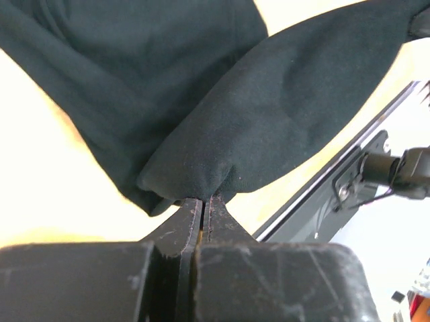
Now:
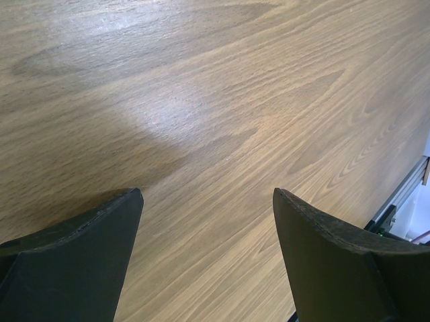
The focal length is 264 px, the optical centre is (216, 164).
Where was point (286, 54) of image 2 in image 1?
out of view
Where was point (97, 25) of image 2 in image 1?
out of view
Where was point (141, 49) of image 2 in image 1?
out of view
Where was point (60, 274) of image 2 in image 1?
on the gripper
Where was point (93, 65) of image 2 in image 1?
out of view
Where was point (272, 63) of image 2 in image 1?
out of view
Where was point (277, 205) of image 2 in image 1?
on the gripper
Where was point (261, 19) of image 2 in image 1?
out of view
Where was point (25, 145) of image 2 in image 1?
out of view
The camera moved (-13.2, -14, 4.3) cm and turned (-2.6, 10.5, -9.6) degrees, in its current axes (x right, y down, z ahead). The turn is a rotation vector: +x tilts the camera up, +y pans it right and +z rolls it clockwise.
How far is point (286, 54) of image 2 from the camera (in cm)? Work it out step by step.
Same point in image 1: out of view, so can't triangulate
Depth ≈ 20.2 cm
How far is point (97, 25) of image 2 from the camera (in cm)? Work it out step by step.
Same point in image 1: out of view, so can't triangulate
Depth ≈ 11.5 cm
